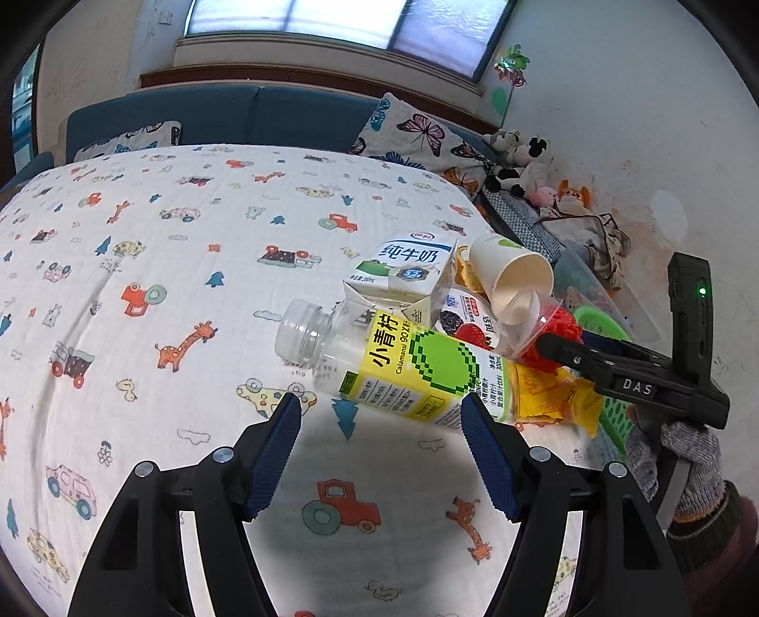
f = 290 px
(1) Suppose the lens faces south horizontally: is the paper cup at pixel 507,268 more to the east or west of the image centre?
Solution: West
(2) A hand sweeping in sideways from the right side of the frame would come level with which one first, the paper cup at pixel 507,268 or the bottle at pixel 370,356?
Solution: The paper cup
